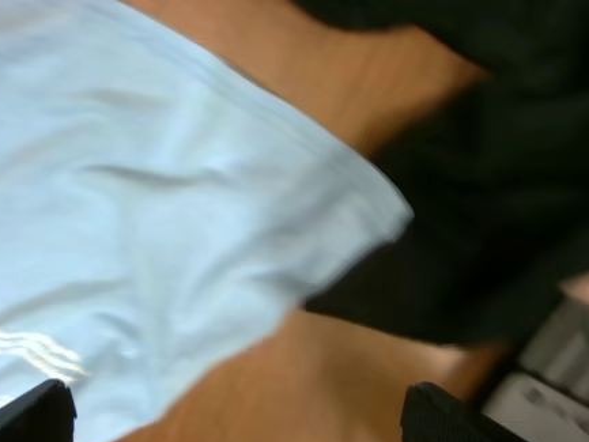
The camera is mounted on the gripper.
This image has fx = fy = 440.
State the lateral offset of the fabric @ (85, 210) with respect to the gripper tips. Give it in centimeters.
Approximately 10.1 centimeters left.
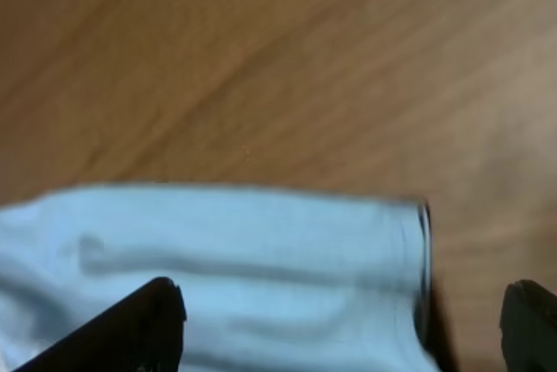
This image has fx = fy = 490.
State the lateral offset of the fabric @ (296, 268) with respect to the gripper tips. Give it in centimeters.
Approximately 2.4 centimeters left.
